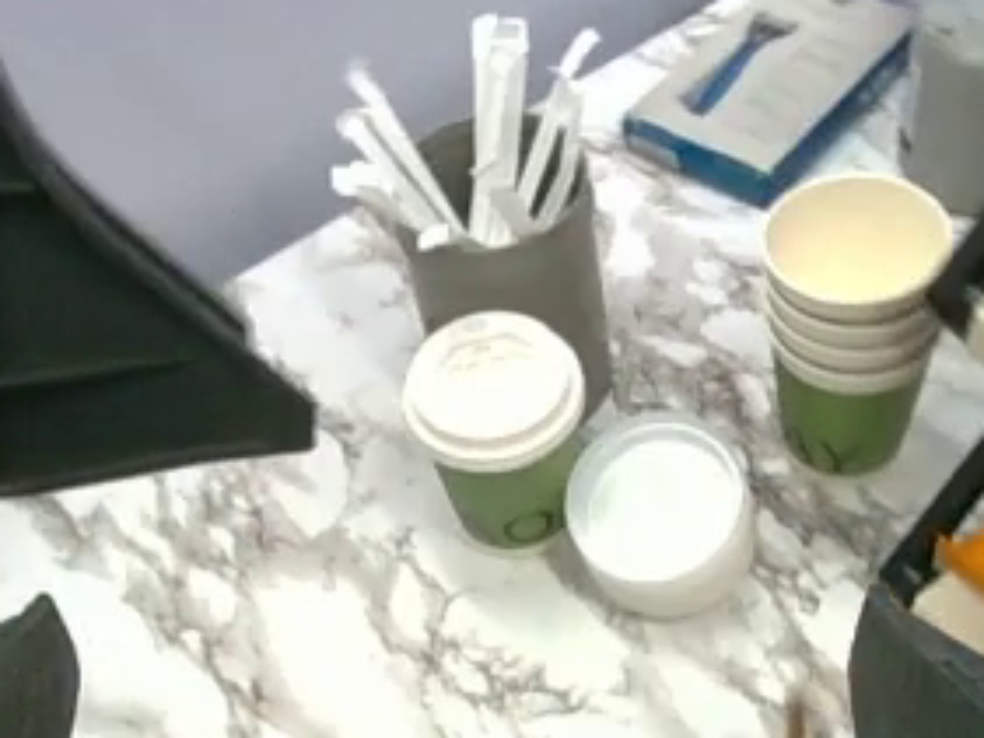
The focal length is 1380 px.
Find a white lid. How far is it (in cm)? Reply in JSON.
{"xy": [492, 389], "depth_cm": 66.6}
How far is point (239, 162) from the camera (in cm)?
89.4
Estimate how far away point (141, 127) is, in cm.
83.4
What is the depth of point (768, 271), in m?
0.64
